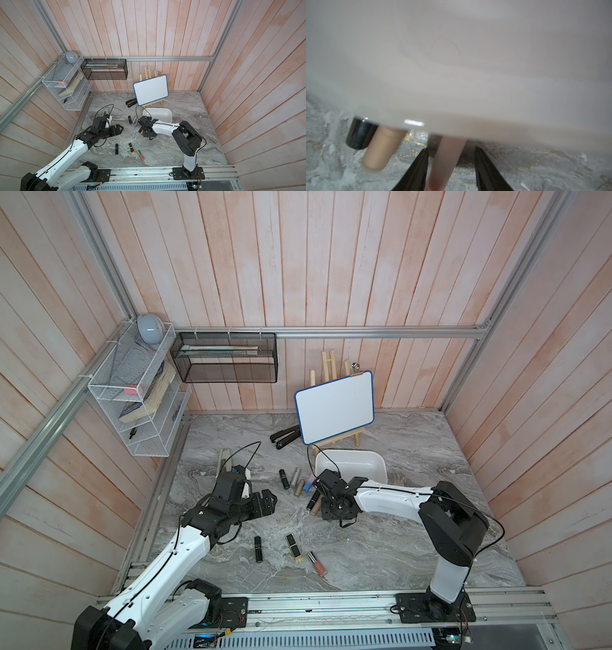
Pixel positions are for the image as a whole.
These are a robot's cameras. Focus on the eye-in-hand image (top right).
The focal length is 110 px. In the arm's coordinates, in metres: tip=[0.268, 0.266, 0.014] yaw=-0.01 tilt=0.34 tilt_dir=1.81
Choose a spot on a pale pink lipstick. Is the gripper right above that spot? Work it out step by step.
Pale pink lipstick: at (446, 163)
Where the gripper would land: (458, 155)
Gap right in the image ≈ -0.009 m
Gap up in the image ≈ 0.001 m
Image right, in the arm's axes = (cos(yaw), sin(yaw)) = (cos(-0.01), sin(-0.01)) = (1.000, -0.010)
Image up, in the arm's axes = (-sin(yaw), cos(yaw)) = (0.010, 1.000)
Move = gap right × image right + gap up × image up = -0.009 × (1.000, -0.010) + 0.001 × (0.010, 1.000) = (-0.009, 0.001) m
Goal = tip + move = (0.268, 0.266) + (-0.009, 0.001) = (0.259, 0.267) m
Length of the move = √((-0.009)² + 0.001²) = 0.009 m
Lined up (within 0.02 m)? 0.009 < 0.02, so yes
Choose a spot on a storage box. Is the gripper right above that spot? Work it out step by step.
Storage box: at (455, 65)
Where the gripper would land: (458, 155)
Gap right in the image ≈ -0.004 m
Gap up in the image ≈ 0.073 m
Image right, in the arm's axes = (cos(yaw), sin(yaw)) = (cos(-0.01), sin(-0.01)) = (1.000, -0.010)
Image up, in the arm's axes = (-sin(yaw), cos(yaw)) = (0.010, 1.000)
Move = gap right × image right + gap up × image up = -0.004 × (1.000, -0.010) + 0.073 × (0.010, 1.000) = (-0.003, 0.073) m
Goal = tip + move = (0.268, 0.266) + (-0.003, 0.073) = (0.265, 0.339) m
Length of the move = √((-0.003)² + 0.073²) = 0.073 m
Lined up (within 0.02 m)? 0.073 ≥ 0.02, so no
